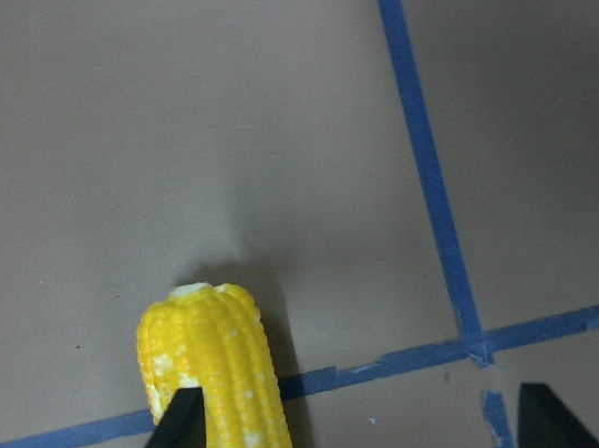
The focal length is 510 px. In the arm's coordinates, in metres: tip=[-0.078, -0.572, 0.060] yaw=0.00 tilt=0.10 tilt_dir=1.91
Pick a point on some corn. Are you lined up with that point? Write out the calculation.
Corn: pixel (199, 339)
Going straight down, the gripper lands at: (351, 343)
Error right in the picture ≈ -0.055 m
Error up in the picture ≈ 0.013 m
Picture right, in the arm's axes = (cos(yaw), sin(yaw)) = (cos(0.00), sin(0.00)) = (1.000, 0.000)
Picture up, in the arm's axes = (-sin(yaw), cos(yaw)) = (0.000, 1.000)
Move = error right × picture right + error up × picture up = -0.055 × (1.000, 0.000) + 0.013 × (0.000, 1.000) = (-0.055, 0.013) m
Goal = tip + move = (-0.078, -0.572) + (-0.055, 0.013) = (-0.133, -0.559) m
Length of the move = √((-0.055)² + 0.013²) = 0.057 m
Lined up (within 0.02 m)? 0.057 ≥ 0.02, so no
